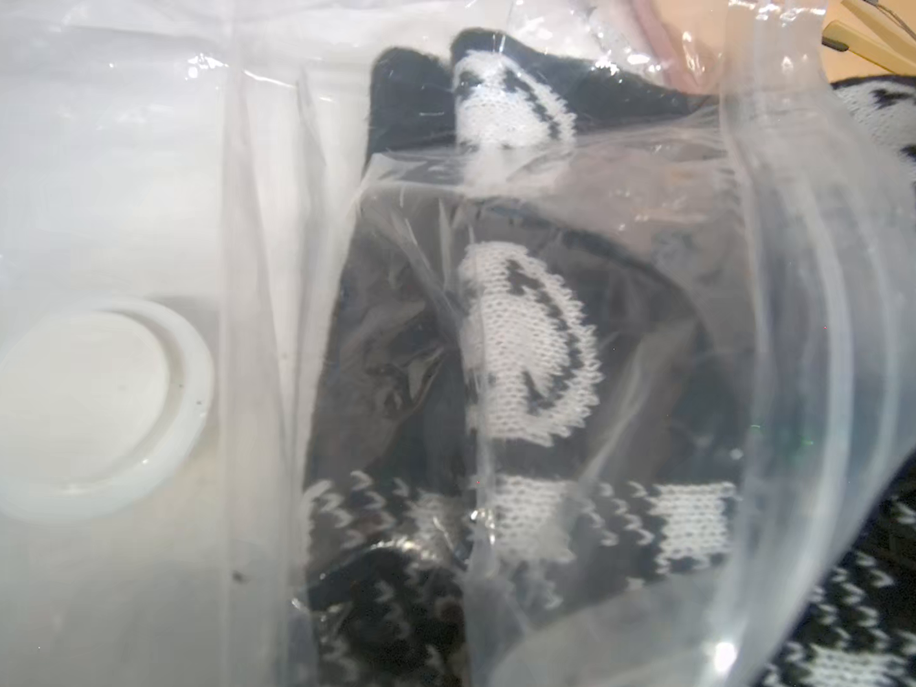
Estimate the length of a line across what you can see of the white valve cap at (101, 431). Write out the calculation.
Physical span ~ 5.5 cm
Edge pixels: (27, 331), (146, 493)
Span in the image = sqrt((146 - 27)**2 + (493 - 331)**2) = 201 px
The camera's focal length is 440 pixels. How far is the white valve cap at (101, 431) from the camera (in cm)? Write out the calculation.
Distance = focal length * physical span / span in the image = 440 * 5.5 / 201 = 12.0 cm
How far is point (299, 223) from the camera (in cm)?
15.6
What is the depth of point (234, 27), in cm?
19.3
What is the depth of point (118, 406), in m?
0.116
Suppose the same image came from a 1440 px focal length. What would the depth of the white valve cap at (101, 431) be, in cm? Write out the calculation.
Distance = focal length * physical span / span in the image = 1440 * 5.5 / 201 = 39.4 cm
